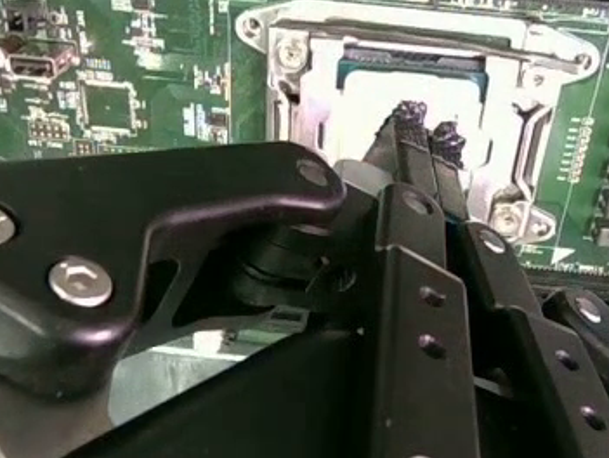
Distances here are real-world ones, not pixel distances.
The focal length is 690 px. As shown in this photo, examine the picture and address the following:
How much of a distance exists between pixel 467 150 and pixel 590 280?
66 mm

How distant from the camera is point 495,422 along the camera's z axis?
85 mm

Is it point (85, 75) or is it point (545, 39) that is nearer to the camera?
point (545, 39)

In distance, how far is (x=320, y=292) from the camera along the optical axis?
11.0 centimetres

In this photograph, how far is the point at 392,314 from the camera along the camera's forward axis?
0.084m

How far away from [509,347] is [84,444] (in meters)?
0.057

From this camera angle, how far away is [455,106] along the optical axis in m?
0.192

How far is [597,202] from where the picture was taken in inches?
8.23

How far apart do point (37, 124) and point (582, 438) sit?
0.197m

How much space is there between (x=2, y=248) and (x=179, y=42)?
0.142 m

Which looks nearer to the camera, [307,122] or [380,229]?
[380,229]

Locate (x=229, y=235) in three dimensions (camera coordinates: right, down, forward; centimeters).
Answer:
(-1.1, 0.1, 10.6)

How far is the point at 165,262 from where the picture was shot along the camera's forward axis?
0.306ft

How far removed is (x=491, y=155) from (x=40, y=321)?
0.157 meters

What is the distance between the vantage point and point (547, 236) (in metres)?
0.217

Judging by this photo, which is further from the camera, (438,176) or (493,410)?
(438,176)

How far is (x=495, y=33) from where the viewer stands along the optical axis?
0.609ft

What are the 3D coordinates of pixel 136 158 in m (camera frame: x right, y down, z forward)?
(-0.023, -0.010, 0.096)

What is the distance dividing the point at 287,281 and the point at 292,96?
105mm

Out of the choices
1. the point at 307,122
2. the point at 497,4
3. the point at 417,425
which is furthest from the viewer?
the point at 307,122

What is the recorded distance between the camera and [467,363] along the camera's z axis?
0.268 feet

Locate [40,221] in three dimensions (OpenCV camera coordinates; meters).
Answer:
(-0.029, -0.001, 0.079)

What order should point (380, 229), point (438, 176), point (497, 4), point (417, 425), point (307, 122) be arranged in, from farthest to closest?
point (307, 122) > point (497, 4) > point (438, 176) > point (380, 229) > point (417, 425)
